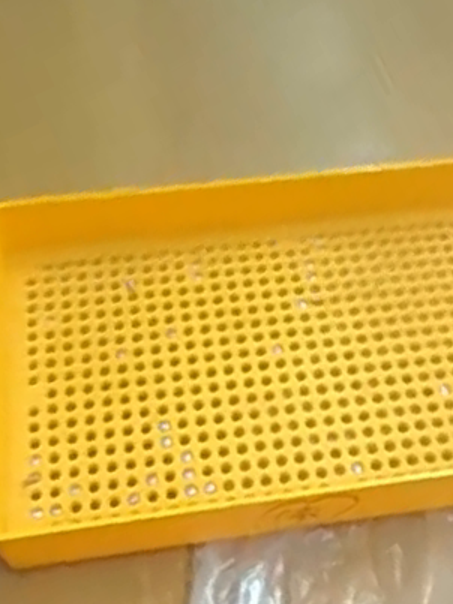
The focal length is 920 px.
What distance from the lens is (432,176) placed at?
1.336 feet

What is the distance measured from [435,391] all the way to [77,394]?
0.142 metres

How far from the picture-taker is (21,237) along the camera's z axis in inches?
15.41

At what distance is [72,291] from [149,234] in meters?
0.041

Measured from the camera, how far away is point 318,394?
362 millimetres

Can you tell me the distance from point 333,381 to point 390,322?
0.039 meters

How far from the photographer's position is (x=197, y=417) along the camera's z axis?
0.357 m

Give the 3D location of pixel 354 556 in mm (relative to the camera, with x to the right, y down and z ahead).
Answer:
(47, 94, 335)

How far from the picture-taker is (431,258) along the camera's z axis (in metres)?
0.405

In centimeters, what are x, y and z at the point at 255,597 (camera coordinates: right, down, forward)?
(1.0, 10.2, 31.5)

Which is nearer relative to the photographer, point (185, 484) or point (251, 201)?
point (185, 484)

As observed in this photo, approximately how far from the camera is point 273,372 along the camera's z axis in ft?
1.209

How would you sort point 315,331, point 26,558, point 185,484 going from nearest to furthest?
point 26,558 → point 185,484 → point 315,331

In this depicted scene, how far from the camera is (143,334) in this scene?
14.93 inches

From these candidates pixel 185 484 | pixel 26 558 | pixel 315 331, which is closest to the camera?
pixel 26 558

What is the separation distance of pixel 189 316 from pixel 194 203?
48mm

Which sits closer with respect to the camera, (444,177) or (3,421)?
(3,421)

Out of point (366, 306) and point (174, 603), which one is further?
point (366, 306)

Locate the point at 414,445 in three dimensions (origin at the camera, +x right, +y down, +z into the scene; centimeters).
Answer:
(7.3, 5.6, 35.0)

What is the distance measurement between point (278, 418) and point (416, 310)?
0.262 ft

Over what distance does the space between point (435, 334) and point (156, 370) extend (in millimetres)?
117

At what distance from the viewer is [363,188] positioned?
1.328 feet

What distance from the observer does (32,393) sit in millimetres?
362
